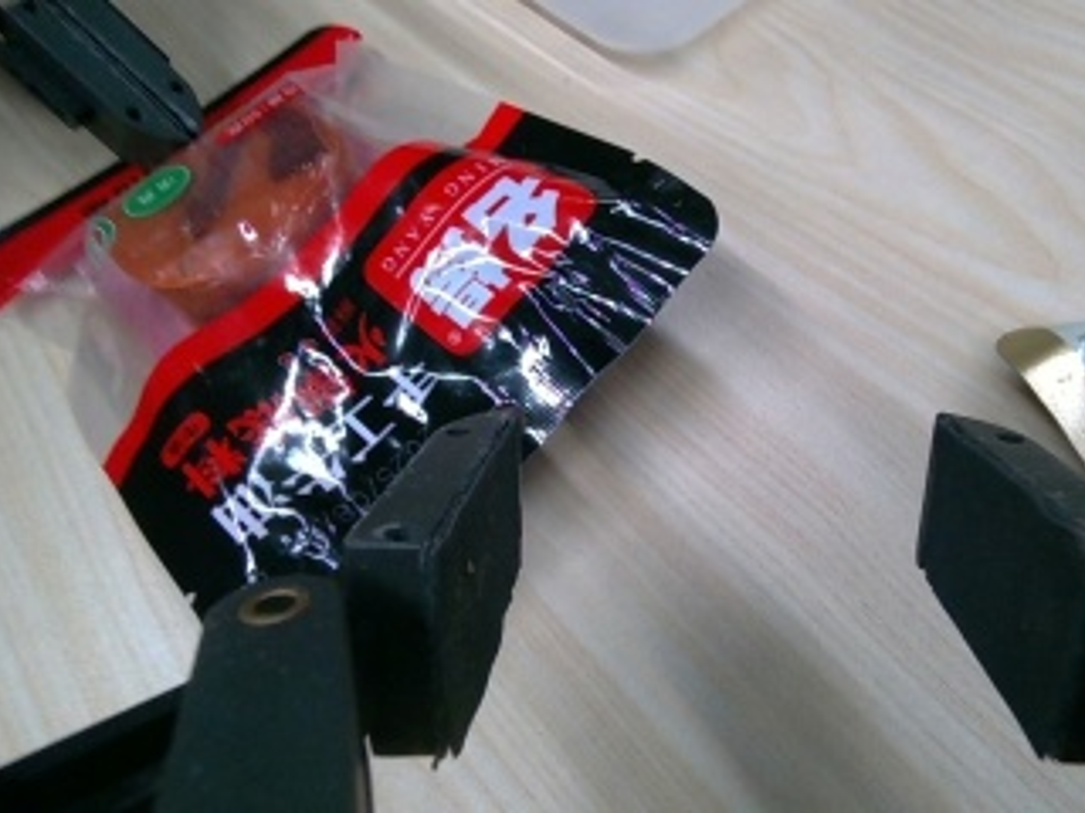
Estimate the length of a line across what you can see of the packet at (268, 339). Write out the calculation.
Physical size ≈ 13.6 cm
Edges: (96, 449), (589, 137)
Size in the image = √((589 − 96)² + (449 − 137)²) = 583 px
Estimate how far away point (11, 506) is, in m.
0.166
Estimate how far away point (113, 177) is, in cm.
19.2
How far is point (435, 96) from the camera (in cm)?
21.2
